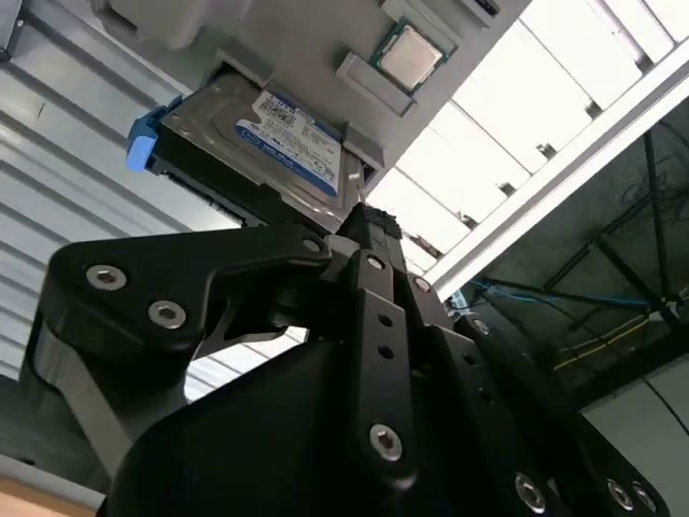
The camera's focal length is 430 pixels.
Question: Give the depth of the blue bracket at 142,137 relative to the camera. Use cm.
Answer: That's 16.3cm.

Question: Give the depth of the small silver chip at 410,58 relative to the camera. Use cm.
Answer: That's 27.5cm.

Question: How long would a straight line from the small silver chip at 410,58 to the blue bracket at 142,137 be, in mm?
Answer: Close to 184mm.

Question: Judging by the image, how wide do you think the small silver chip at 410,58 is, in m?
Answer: Just about 0.034m.

